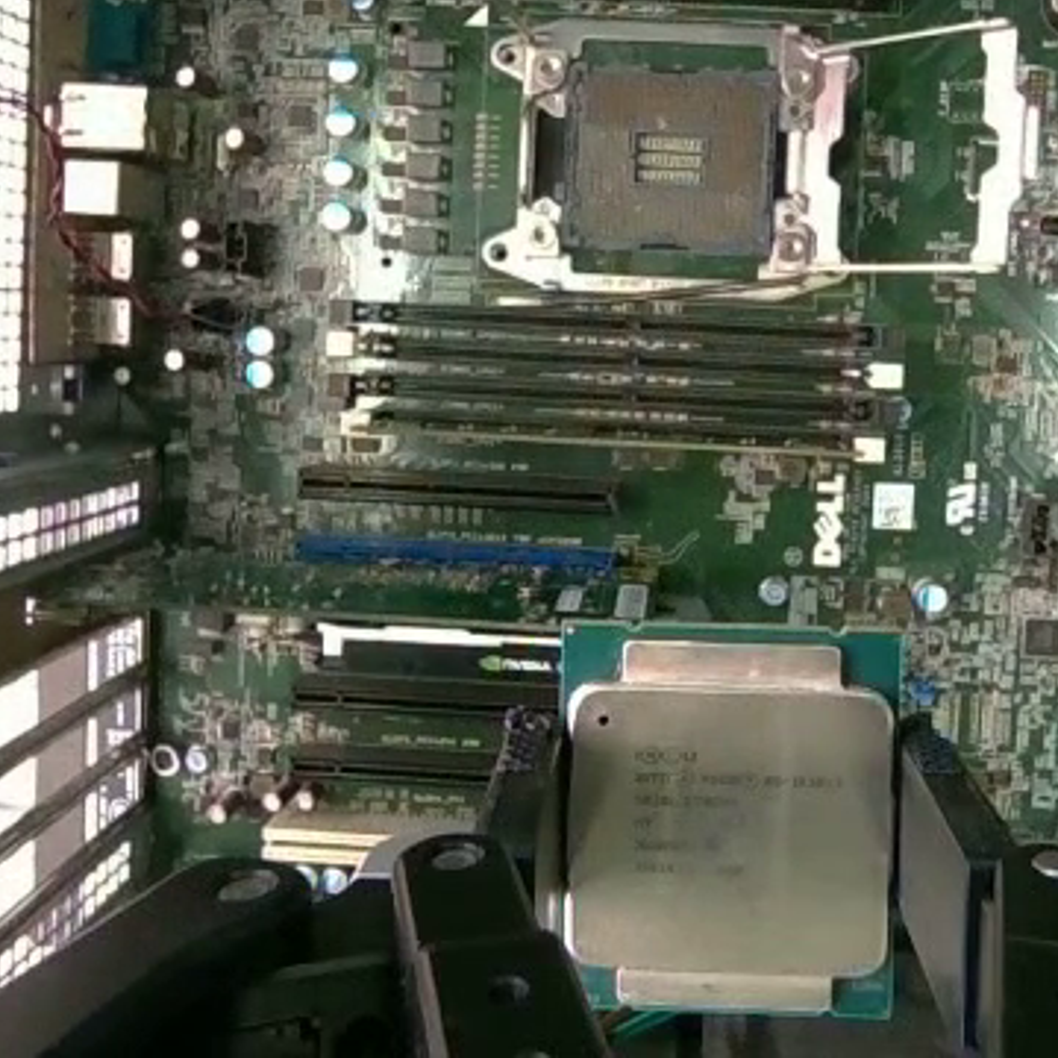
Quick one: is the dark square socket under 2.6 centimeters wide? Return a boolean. false
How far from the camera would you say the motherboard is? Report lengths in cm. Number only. 33.2
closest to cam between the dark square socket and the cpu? cpu
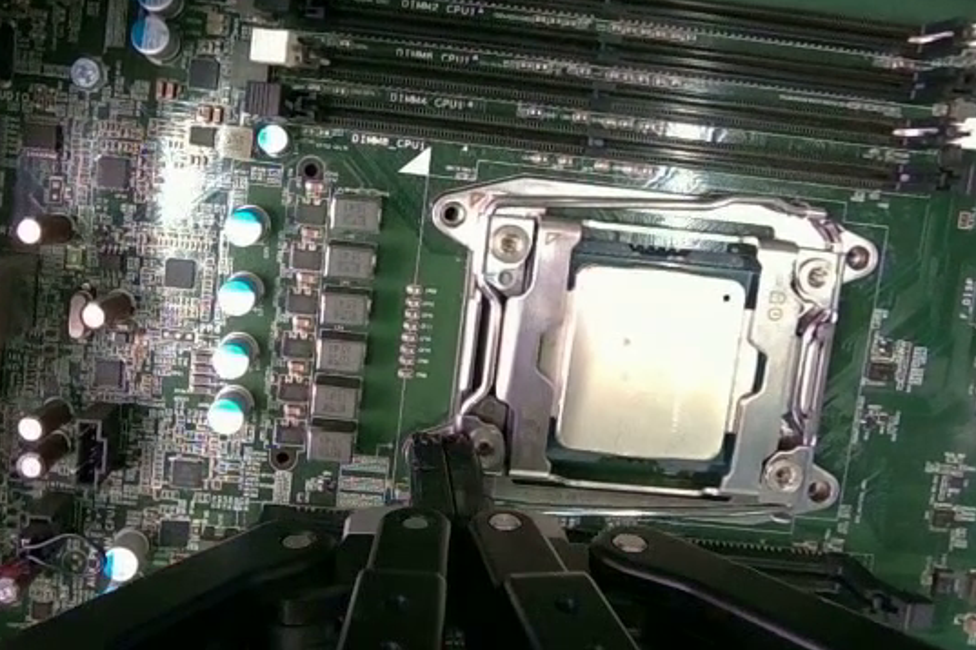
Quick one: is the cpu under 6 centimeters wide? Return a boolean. true
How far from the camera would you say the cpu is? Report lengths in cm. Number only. 16.0
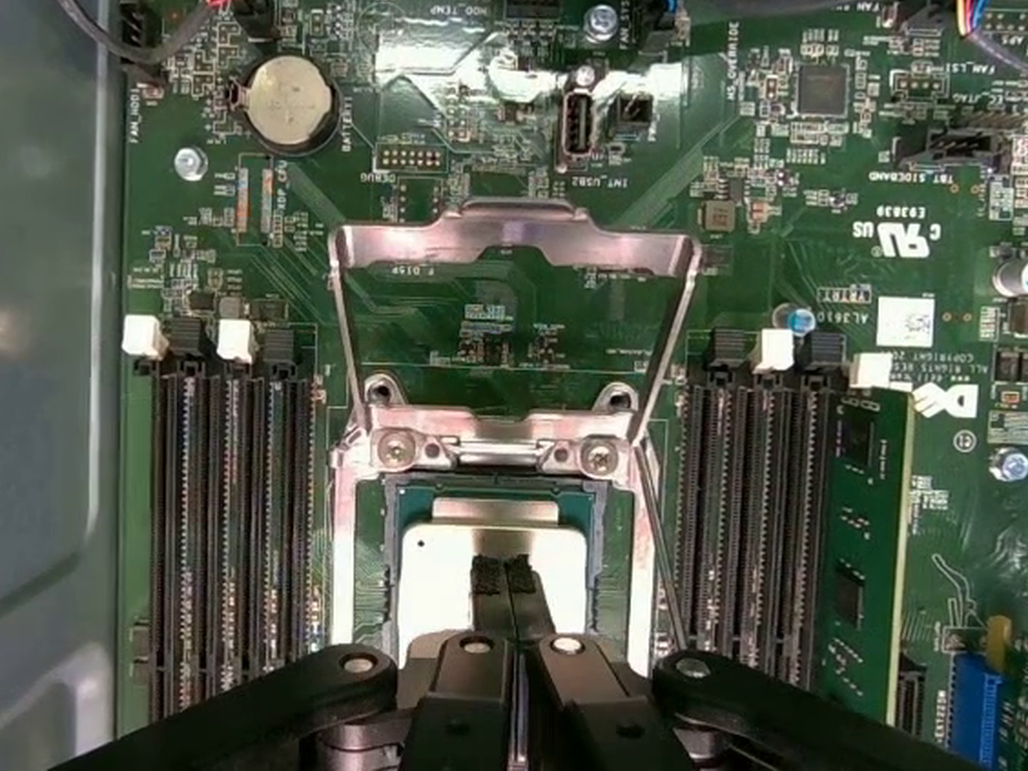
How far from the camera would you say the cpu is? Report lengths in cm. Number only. 16.2
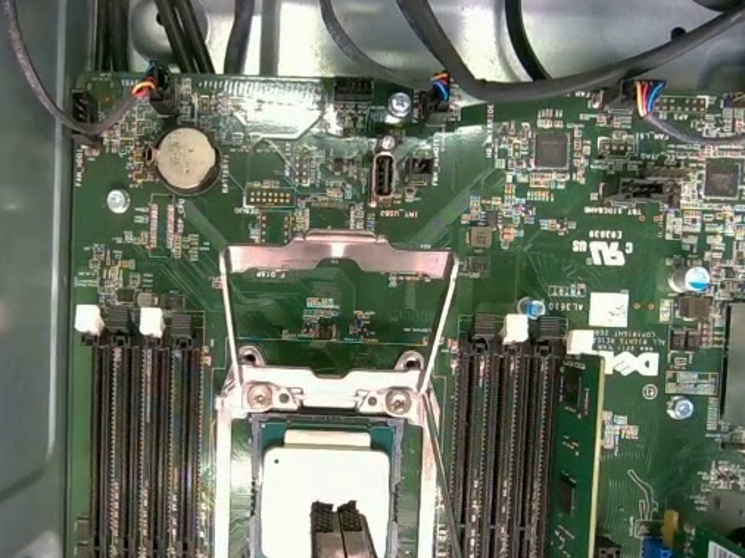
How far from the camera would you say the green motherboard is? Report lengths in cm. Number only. 19.9
